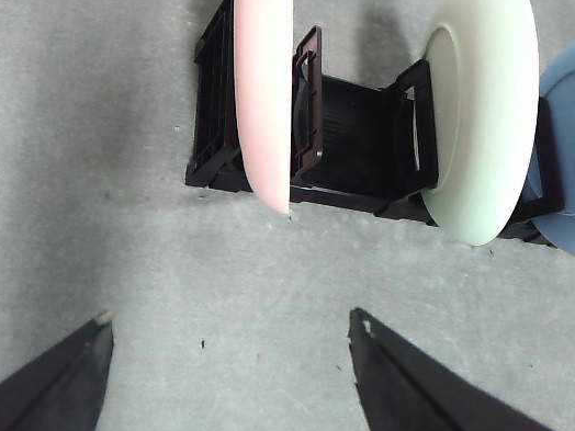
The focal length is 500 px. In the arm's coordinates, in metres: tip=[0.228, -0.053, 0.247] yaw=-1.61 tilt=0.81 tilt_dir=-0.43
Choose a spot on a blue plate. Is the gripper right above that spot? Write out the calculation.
Blue plate: pixel (556, 227)
Spot straight below the gripper: (102, 375)
Error right in the image: about 0.364 m
Error up in the image: about 0.122 m
Image right, in the arm's axes = (cos(yaw), sin(yaw)) = (cos(-1.61), sin(-1.61)) = (-0.039, -0.999)
Image up, in the arm's axes = (-sin(yaw), cos(yaw)) = (0.999, -0.039)
Move = error right * image right + error up * image up = 0.364 * (-0.039, -0.999) + 0.122 * (0.999, -0.039) = (0.108, -0.368) m
Goal = tip + move = (0.228, -0.053) + (0.108, -0.368) = (0.336, -0.421) m
Distance to move = sqrt(0.108^2 + (-0.368)^2) = 0.384 m
Lined up (within 0.02 m)? 0.384 >= 0.02, so no
